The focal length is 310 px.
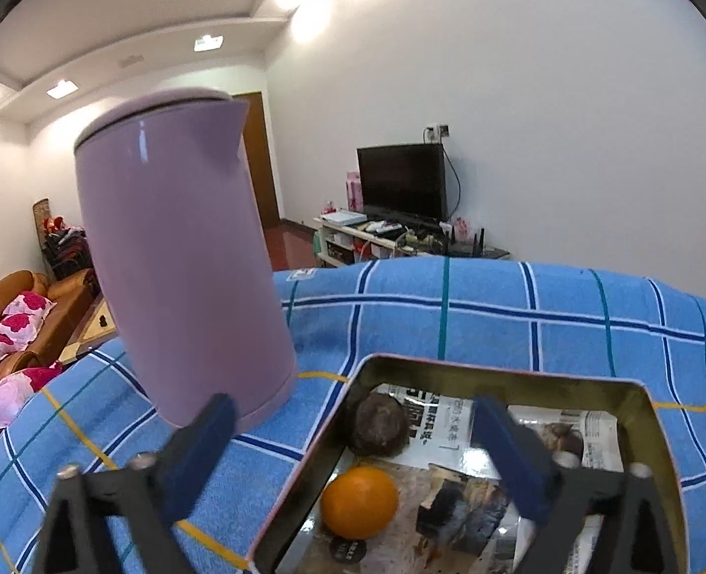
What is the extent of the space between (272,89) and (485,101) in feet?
10.74

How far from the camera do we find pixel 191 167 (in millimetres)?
139

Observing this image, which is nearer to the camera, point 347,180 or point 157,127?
point 157,127

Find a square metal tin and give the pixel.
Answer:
(661, 449)

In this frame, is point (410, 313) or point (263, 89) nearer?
point (410, 313)

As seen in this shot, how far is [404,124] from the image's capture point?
5.821ft

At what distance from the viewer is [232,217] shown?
171 millimetres

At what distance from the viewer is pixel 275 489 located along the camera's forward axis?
0.15 m

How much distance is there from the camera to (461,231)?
1.49 meters

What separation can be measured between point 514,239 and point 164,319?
155.7cm

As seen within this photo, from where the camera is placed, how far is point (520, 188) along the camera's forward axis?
125.7 cm

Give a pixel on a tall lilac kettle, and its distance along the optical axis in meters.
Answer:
[183, 265], 0.152 meters

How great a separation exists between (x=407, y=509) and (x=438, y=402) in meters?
0.08

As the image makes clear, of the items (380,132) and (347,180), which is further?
(347,180)

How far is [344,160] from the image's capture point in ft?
8.23

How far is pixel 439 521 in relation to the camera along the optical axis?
9.9 centimetres

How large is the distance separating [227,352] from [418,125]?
1891mm

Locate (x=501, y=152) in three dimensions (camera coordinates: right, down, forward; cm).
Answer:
(72.5, -67.8, 127.6)

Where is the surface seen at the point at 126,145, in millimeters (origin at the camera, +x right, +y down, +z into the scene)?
(-117, -77, 113)

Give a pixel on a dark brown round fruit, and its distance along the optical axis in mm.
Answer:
[380, 427], 162 mm
